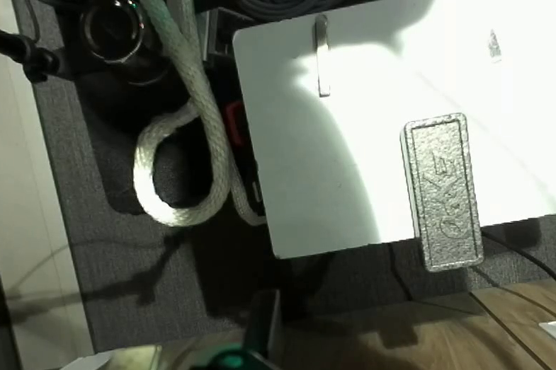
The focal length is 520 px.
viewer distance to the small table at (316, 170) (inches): 17.7
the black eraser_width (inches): 2.1
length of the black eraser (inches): 5.1
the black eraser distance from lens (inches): 17.4
